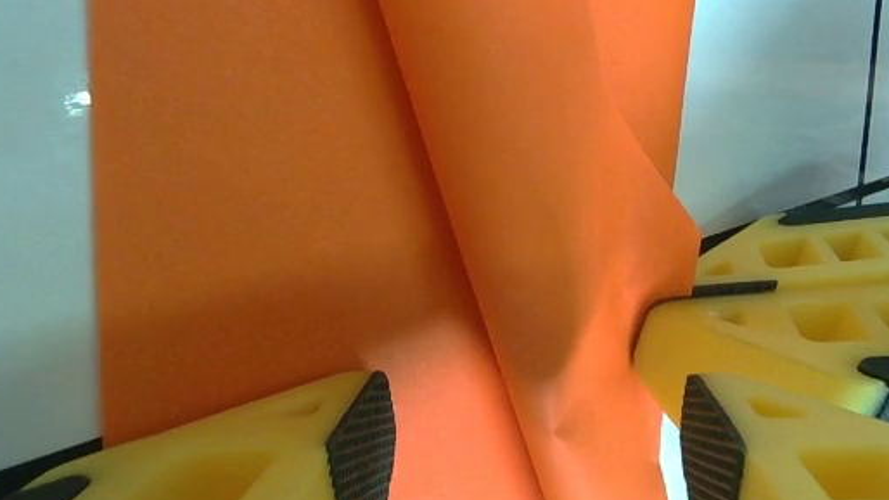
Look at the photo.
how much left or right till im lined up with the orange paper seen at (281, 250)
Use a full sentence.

The horizontal offset in the image from the tool tip to the orange paper seen at (281, 250) is 0.031 metres to the left.

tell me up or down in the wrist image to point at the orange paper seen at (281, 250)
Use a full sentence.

Pointing the TCP at the orange paper seen at (281, 250) means moving it in the image up.

